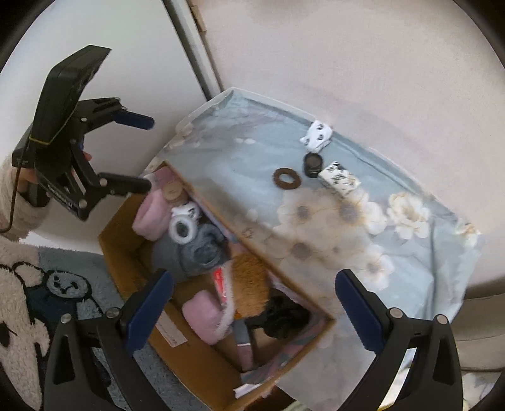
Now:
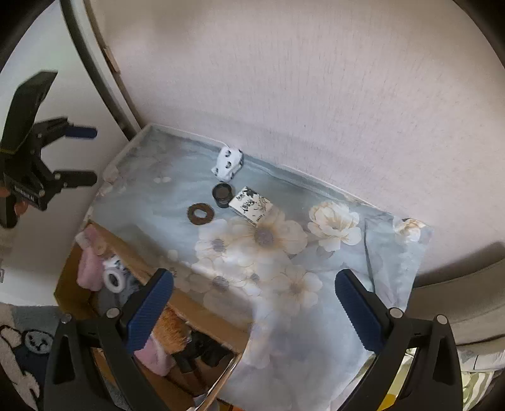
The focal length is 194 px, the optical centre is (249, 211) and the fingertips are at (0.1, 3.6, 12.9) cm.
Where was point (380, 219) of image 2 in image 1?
[446, 219]
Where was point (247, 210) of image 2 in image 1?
[337, 183]
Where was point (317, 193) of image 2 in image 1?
[397, 182]
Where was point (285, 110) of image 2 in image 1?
[385, 97]
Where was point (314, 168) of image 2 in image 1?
[400, 156]
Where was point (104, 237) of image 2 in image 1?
[182, 181]
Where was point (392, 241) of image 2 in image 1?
[453, 241]
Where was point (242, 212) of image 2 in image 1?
[332, 184]
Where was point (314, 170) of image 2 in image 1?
[399, 159]
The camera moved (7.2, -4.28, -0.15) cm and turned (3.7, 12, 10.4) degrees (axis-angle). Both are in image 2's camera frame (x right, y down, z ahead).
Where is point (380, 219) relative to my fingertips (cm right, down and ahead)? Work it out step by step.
Match in image 1: (446, 219)
Lens distortion: too large to triangulate
Depth by eye ~ 26.4 cm
Right of the camera ~ 21.4 cm
Down from the camera ~ 1.3 cm
From the fingertips = (right, down, depth) - fingertips = (21.4, 1.3, 26.4) - (0.1, 3.6, 12.9) = (21.3, -2.3, 13.5) cm
If I closed now, would that point be between the fingertips? no
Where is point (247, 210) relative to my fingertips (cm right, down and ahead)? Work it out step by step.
Match in image 1: (337, 183)
Lens distortion: too large to triangulate
Depth by eye ~ 31.0 cm
Right of the camera = (x - centre x) * depth / focal length = (247 - 249) * 31.0 / 194 = -0.3 cm
Down from the camera = (y - centre y) * depth / focal length = (210 - 211) * 31.0 / 194 = -0.2 cm
From the fingertips = (right, down, depth) - fingertips = (-0.3, -0.2, 31.0) - (0.1, 3.6, 12.9) = (-0.4, -3.8, 18.1) cm
If I closed now, would that point be between the fingertips? no
